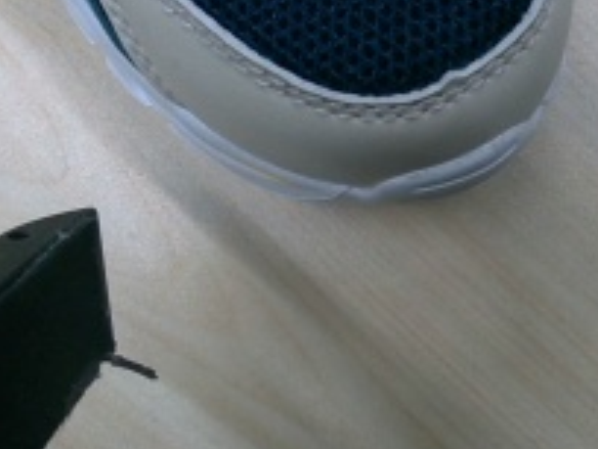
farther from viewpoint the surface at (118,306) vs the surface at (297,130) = surface at (118,306)
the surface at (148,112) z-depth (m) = 0.135
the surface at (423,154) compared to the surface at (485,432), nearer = surface at (423,154)
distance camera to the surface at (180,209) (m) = 0.134
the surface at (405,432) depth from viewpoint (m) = 0.131
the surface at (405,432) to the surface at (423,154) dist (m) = 0.067
